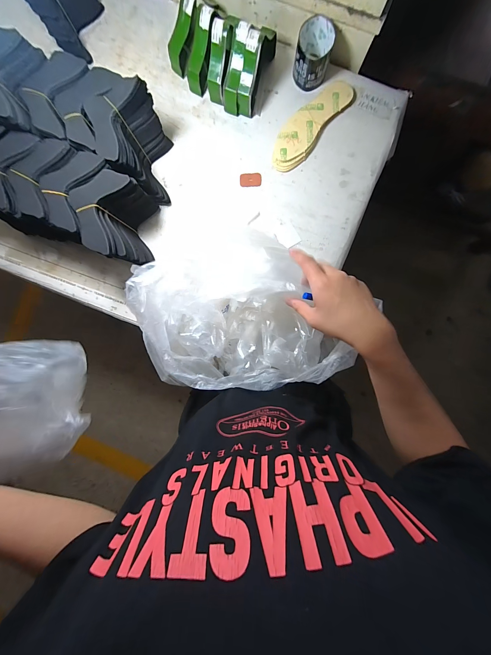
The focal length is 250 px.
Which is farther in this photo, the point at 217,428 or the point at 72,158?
the point at 72,158

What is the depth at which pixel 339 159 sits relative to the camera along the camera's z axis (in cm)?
59.7

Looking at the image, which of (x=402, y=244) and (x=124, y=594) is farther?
(x=402, y=244)

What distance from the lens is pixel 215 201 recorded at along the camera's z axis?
1.979ft

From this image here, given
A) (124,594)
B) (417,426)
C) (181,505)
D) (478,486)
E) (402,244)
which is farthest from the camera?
(402,244)

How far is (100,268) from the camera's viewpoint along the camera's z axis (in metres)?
0.603

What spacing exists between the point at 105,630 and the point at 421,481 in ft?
1.055

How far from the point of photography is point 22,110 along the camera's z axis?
439 mm

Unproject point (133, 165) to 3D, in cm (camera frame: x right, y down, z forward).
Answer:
(-20.3, -29.3, 46.1)

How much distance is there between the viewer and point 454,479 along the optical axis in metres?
0.286

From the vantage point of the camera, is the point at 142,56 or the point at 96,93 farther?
the point at 142,56

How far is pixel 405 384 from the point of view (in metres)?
0.324

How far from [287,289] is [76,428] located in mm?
394

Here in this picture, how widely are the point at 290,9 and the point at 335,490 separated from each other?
34.35 inches

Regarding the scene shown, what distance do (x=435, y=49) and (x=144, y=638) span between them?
45.19 inches

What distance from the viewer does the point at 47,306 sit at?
56.41 inches

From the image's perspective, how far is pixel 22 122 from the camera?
429 mm

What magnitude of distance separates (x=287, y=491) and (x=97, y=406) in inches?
66.39

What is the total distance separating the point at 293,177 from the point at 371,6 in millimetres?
317

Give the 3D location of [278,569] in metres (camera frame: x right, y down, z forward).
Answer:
(0.023, 0.170, 0.179)

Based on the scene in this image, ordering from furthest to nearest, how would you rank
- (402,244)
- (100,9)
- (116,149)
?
(402,244) > (100,9) > (116,149)

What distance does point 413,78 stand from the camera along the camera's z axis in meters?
0.672

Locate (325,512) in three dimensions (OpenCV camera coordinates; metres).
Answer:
(0.066, 0.152, 0.210)
